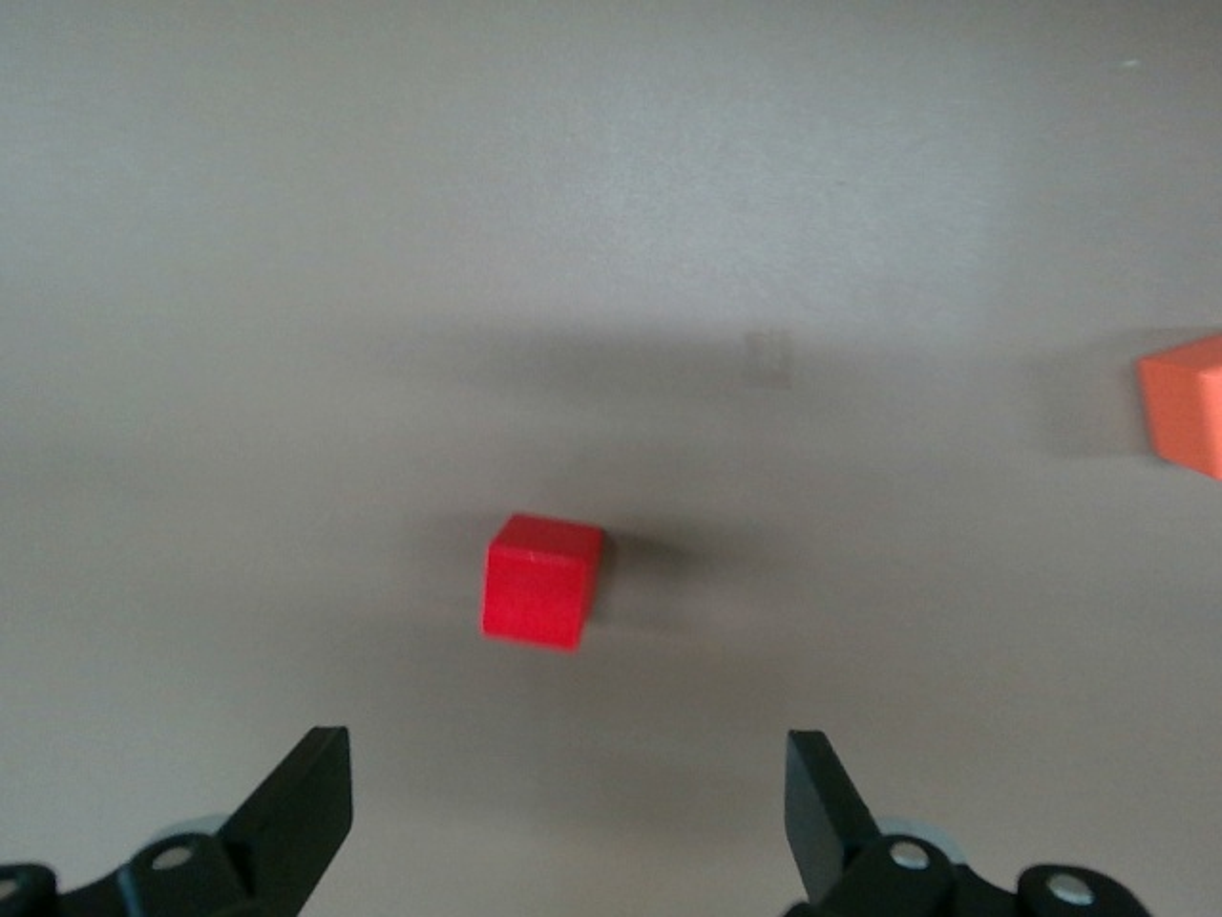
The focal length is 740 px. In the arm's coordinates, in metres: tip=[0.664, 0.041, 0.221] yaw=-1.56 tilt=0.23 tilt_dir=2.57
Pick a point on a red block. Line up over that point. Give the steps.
Red block: at (545, 581)
Spot straight below the gripper: (653, 465)
Offset right in the image ~ -0.047 m
Offset up in the image ~ -0.044 m
Image right, in the arm's axes = (cos(yaw), sin(yaw)) = (cos(-1.56), sin(-1.56)) = (0.011, -1.000)
Image up, in the arm's axes = (-sin(yaw), cos(yaw)) = (1.000, 0.011)
Move = offset right * image right + offset up * image up = -0.047 * (0.011, -1.000) + (-0.044) * (1.000, 0.011) = (-0.045, 0.047) m
Goal = tip + move = (0.664, 0.041) + (-0.045, 0.047) = (0.619, 0.088) m
Distance to move = sqrt((-0.045)**2 + 0.047**2) = 0.065 m
Already lined up (within 0.02 m)? 0.065 >= 0.02, so no
